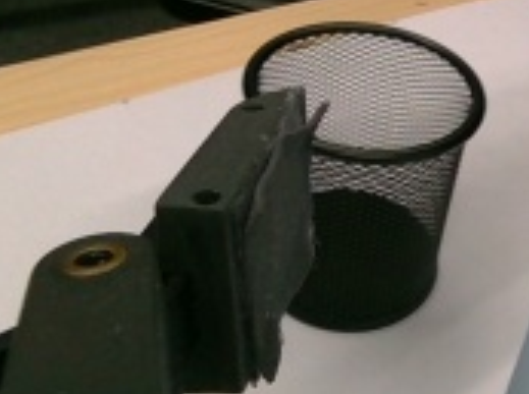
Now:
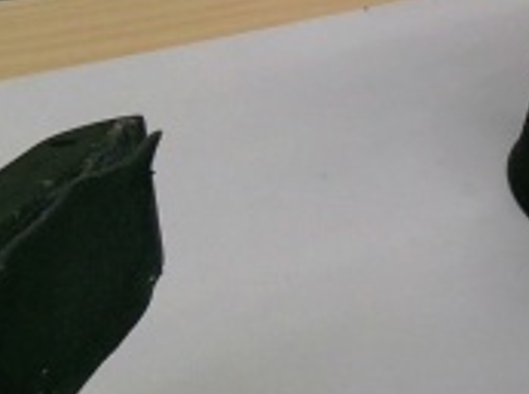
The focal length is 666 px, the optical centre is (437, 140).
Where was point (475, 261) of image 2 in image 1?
hidden
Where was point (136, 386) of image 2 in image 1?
out of view
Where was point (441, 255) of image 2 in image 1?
hidden
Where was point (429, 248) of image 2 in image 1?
hidden
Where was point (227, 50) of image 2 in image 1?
out of view
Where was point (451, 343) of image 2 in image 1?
out of view
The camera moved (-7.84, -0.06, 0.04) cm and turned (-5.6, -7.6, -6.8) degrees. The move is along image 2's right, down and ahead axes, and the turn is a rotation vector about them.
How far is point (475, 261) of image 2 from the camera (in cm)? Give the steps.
In image 1: hidden, so can't triangulate
Estimated depth ≈ 27.2 cm
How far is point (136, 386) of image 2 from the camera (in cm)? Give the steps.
In image 1: out of view, so can't triangulate
Estimated depth ≈ 21.2 cm
